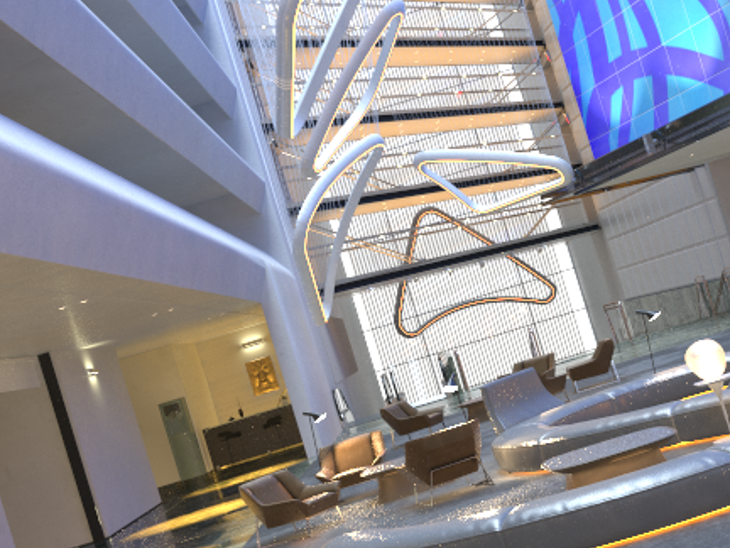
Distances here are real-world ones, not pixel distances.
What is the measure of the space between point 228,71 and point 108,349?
10641 millimetres

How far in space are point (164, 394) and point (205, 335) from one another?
7.03 feet

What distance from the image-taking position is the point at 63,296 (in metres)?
17.5

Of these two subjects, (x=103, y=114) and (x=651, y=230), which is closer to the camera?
(x=103, y=114)

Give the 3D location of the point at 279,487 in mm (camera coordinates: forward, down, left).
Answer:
(17683, 2528, 1004)

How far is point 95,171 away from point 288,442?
884 inches

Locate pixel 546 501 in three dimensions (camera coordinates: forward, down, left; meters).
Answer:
(10.69, 1.64, -1.31)

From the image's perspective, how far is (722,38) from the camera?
110 feet

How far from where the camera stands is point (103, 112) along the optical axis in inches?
962

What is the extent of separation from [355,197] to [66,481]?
38.2 feet

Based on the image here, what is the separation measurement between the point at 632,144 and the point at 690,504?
25.8 meters

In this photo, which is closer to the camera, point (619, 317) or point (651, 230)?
point (651, 230)

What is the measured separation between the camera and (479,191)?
56.2 m

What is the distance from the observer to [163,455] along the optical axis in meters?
38.9

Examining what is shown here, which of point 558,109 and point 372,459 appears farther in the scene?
point 558,109

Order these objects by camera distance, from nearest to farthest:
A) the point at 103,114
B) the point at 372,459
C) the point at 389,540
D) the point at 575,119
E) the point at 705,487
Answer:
the point at 705,487 < the point at 389,540 < the point at 372,459 < the point at 103,114 < the point at 575,119

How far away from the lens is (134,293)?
2003 cm

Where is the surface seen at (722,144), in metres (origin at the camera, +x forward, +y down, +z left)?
(37.70, -3.27, -9.05)

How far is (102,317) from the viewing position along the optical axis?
22482 millimetres

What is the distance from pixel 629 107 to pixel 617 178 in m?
2.12

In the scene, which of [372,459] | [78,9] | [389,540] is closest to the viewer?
[389,540]

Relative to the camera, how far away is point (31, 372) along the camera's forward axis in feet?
85.7

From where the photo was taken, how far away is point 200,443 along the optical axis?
3893cm
